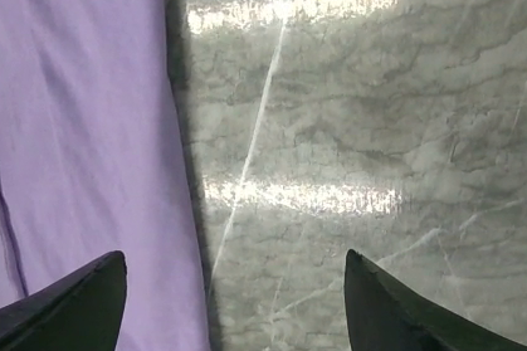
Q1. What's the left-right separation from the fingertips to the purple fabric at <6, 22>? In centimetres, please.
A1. left: 12.5

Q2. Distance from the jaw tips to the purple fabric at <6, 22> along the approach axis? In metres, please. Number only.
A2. 0.157

